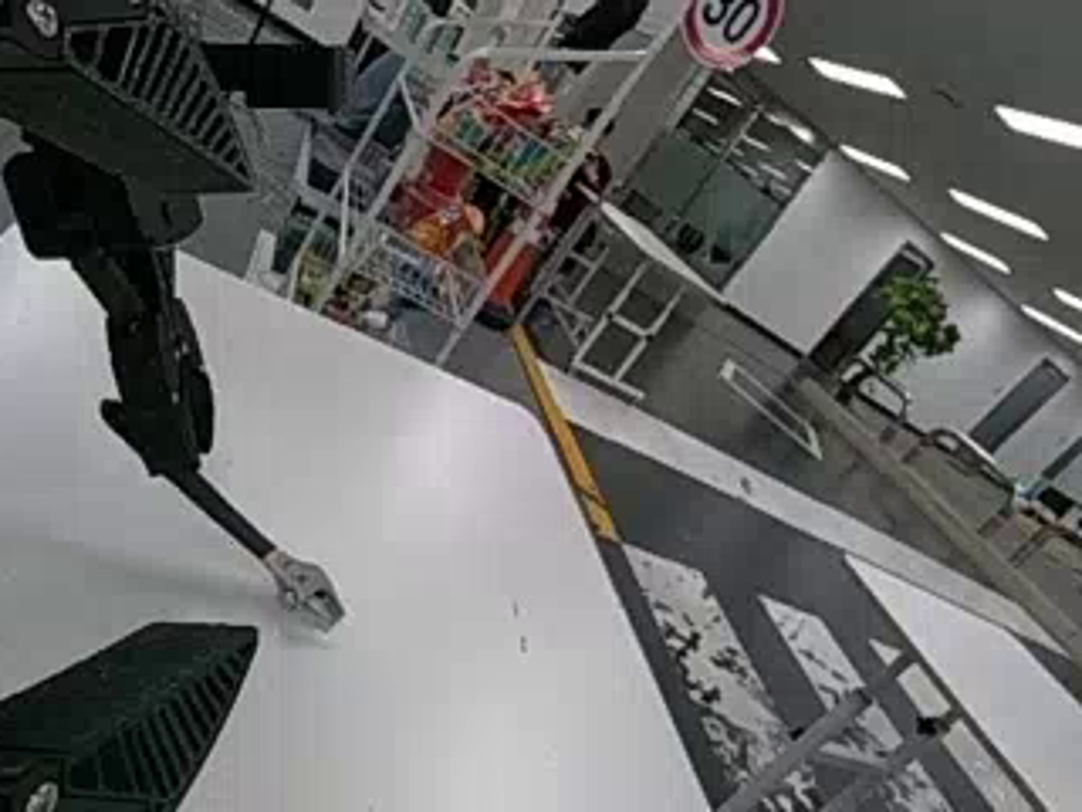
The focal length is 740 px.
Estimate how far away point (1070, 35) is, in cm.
354.8
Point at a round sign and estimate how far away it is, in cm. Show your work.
Location: (728, 45)
Endpoints: (684, 35), (772, 35)
Apparent span = 772 - 684 = 88 px
Real span ≈ 37.9 cm
Depth = focal length × real span / apparent span = 740 × 37.9 / 88 = 318.7 cm
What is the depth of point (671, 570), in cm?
260.3
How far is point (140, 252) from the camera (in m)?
0.359
